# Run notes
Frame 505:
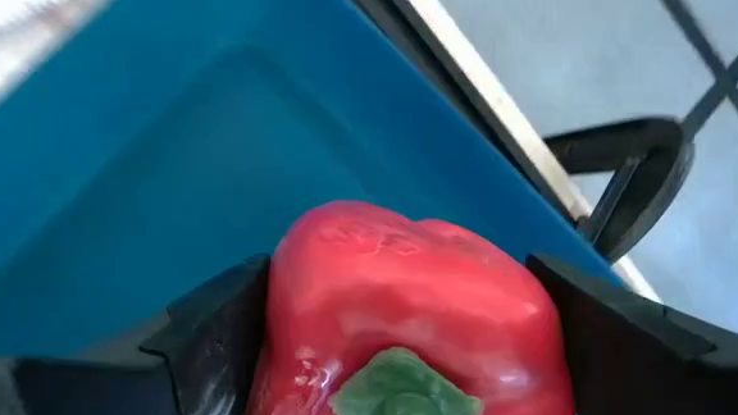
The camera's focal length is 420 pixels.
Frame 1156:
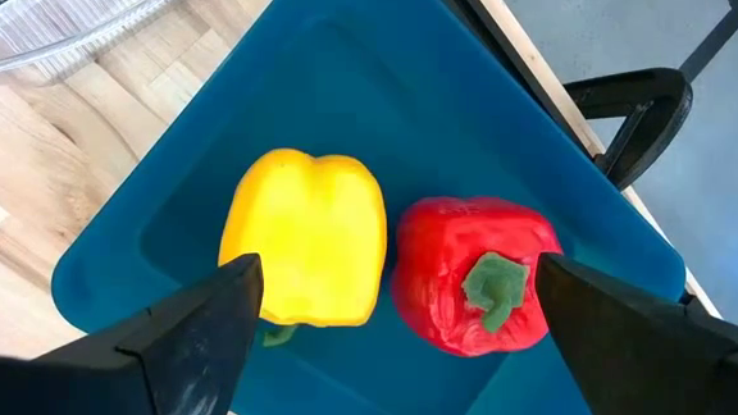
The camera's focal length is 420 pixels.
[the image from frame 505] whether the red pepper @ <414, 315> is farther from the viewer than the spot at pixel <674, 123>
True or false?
False
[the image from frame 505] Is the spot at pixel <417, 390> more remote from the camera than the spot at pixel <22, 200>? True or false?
False
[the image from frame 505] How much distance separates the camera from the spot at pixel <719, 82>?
Approximately 142.4 cm.
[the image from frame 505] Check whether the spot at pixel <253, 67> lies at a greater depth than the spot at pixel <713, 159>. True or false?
False
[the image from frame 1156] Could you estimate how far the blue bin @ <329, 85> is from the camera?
22.5 cm, roughly.
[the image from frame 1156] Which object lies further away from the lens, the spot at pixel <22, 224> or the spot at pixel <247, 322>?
That's the spot at pixel <22, 224>.
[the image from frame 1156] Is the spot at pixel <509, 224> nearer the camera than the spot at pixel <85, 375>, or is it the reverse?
The closer one is the spot at pixel <85, 375>.
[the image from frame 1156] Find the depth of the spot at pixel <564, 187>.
Somewhere near 23.4 cm.
